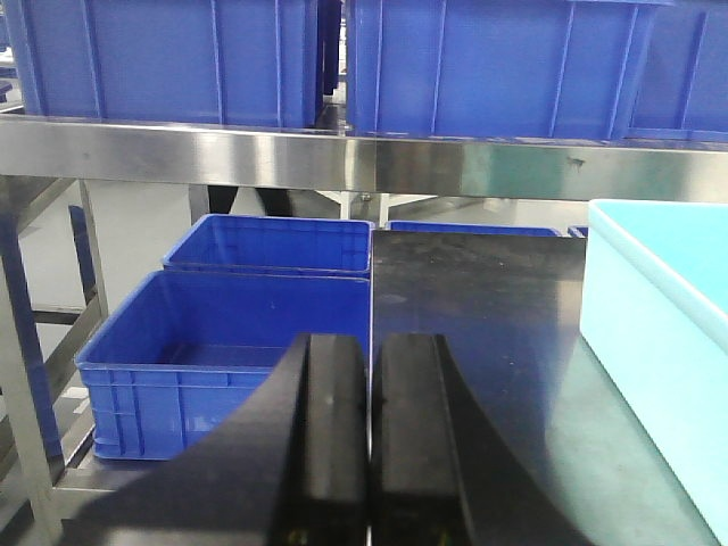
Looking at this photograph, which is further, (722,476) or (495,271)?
(495,271)

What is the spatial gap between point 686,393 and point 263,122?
0.488 metres

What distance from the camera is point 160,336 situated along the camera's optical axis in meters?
0.992

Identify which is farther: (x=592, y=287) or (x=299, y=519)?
(x=592, y=287)

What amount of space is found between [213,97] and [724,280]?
0.514 meters

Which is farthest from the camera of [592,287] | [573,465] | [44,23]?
[44,23]

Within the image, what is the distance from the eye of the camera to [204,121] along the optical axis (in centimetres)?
63.3

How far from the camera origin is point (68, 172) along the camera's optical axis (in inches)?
23.31

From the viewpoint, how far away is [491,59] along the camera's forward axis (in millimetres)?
619

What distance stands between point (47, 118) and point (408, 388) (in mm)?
627

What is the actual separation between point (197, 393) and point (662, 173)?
652mm

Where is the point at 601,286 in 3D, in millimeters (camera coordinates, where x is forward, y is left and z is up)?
(385, -171, -27)

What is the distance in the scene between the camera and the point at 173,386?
0.798 metres

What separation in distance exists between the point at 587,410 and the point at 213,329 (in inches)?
31.35

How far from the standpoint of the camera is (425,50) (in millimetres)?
615

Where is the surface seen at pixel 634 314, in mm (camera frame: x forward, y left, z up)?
(335, -168, -40)

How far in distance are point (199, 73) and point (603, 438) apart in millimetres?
520

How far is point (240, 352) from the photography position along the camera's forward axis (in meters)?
1.039

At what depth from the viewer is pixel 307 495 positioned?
81 millimetres

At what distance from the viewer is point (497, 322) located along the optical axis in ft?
1.462

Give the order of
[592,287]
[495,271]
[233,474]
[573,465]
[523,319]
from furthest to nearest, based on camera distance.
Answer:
[495,271] > [523,319] > [592,287] > [573,465] > [233,474]

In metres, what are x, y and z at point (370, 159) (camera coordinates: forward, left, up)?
(0.577, -0.020, 0.090)

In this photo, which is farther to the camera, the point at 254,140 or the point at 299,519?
the point at 254,140
